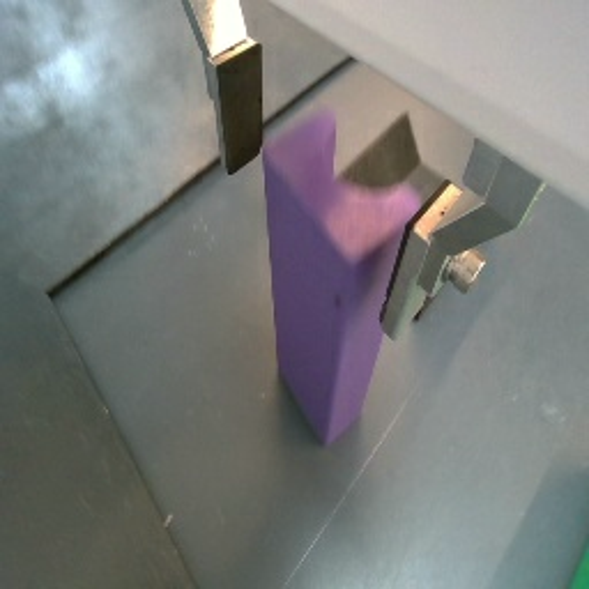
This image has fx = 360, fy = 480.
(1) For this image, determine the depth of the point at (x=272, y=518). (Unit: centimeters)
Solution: 22.6 centimeters
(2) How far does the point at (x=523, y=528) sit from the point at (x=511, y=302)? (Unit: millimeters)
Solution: 132 millimeters
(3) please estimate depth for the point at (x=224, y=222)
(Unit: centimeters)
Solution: 33.7 centimeters
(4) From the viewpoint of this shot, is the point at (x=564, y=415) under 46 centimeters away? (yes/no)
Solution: yes
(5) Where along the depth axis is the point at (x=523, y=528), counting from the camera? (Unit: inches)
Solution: 8.7 inches
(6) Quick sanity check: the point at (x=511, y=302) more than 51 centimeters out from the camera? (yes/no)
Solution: no
